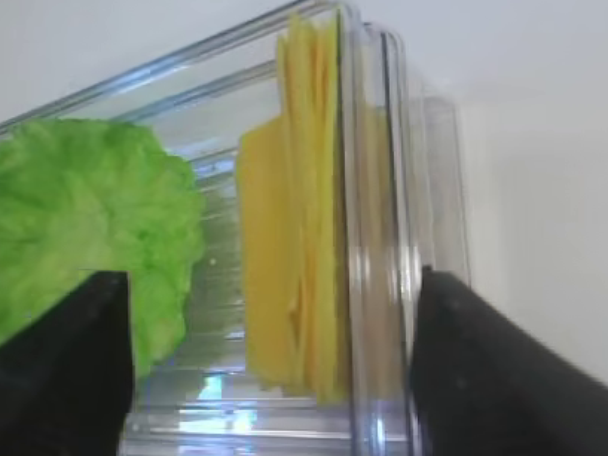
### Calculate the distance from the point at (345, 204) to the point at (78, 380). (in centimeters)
Around 8.8 cm.

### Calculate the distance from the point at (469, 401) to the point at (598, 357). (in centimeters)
Around 12.4 cm.

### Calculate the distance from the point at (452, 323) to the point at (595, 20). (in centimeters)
Around 15.4 cm.

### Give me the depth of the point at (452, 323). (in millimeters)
It's roughly 99 mm from the lens.

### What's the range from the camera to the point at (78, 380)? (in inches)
Depth: 3.7 in.

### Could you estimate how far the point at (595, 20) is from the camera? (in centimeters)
About 21.6 cm.

